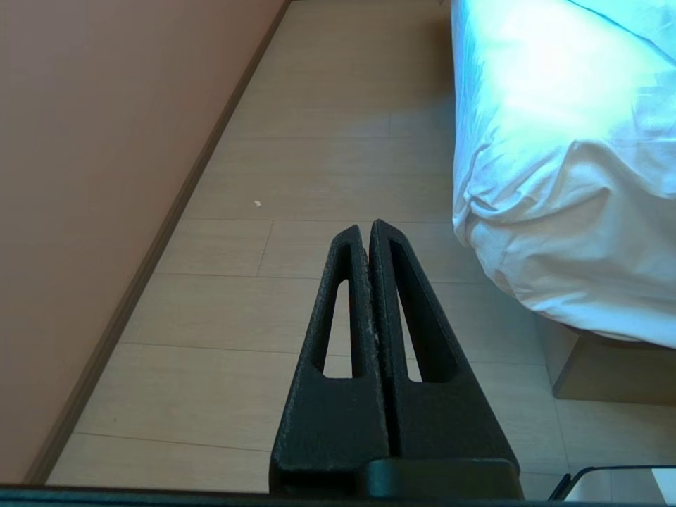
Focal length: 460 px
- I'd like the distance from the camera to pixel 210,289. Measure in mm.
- about 1048 millimetres
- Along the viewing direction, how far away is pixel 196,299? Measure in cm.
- about 103.0 centimetres
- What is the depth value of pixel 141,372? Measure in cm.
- about 90.7 centimetres
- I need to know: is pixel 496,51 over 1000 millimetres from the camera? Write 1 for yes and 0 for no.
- 0
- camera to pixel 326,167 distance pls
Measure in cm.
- about 135.7 centimetres
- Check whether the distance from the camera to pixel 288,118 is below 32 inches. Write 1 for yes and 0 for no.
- 0
